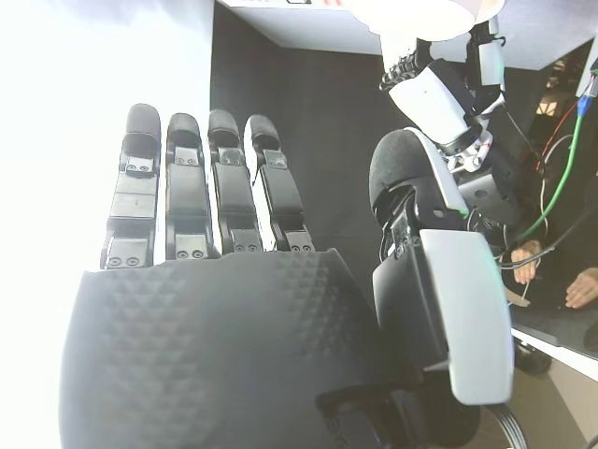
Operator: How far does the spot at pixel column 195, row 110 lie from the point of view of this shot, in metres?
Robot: It's 0.563 metres away.
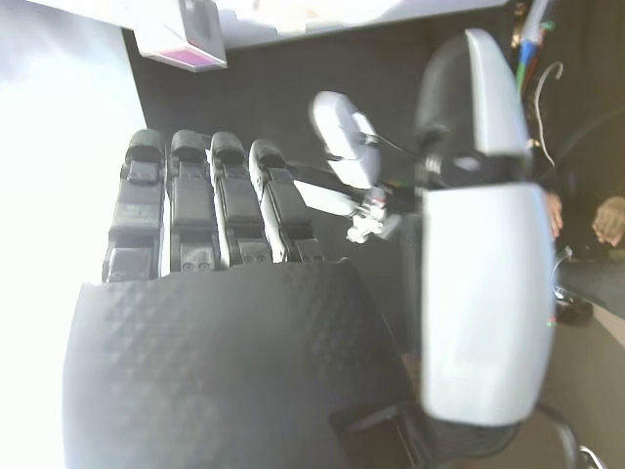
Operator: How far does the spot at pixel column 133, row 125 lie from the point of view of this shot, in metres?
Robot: It's 0.509 metres away.
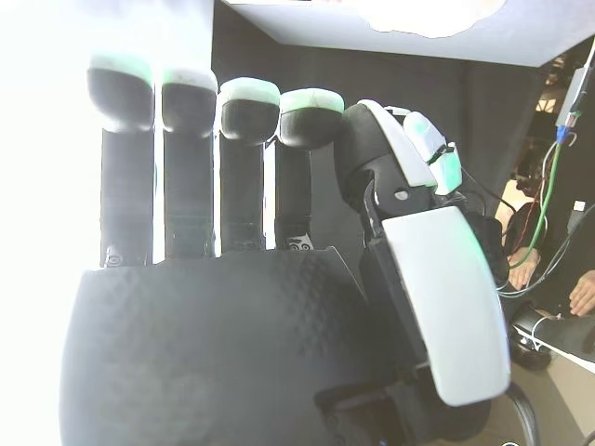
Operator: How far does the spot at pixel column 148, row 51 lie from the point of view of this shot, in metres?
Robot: It's 0.487 metres away.
